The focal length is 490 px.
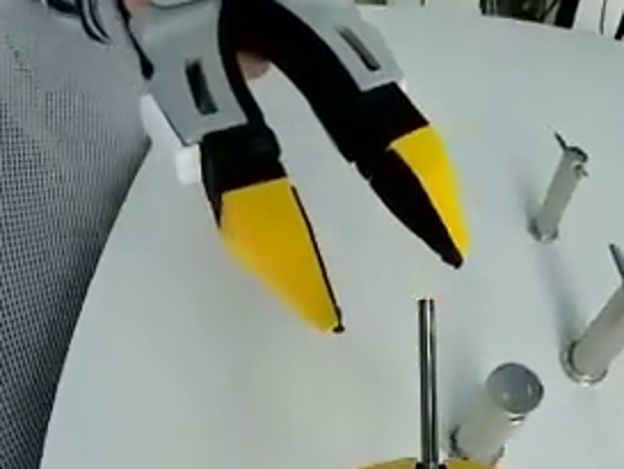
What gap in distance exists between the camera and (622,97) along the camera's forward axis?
387mm

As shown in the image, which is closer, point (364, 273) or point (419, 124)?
point (419, 124)

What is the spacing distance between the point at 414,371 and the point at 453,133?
19.3 cm

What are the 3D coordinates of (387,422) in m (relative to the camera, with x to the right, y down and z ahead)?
(0.031, 0.082, 0.200)

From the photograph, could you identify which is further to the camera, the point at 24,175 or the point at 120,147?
the point at 120,147

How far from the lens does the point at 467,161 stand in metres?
0.32

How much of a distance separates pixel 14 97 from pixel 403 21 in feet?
1.27

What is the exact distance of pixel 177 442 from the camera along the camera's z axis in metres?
0.20

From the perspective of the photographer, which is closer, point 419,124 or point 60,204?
point 419,124

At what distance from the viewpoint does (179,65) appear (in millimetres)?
153

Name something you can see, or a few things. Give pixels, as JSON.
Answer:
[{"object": "cotter pin", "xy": [428, 378]}]

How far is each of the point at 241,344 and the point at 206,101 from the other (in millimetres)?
123

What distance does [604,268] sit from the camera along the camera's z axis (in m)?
0.25

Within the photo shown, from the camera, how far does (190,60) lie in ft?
0.51

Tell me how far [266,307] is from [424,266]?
0.09 meters

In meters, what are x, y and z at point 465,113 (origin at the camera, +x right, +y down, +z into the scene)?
(0.117, -0.096, 0.357)

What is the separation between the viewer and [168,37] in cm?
15.6

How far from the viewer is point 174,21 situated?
0.521 ft
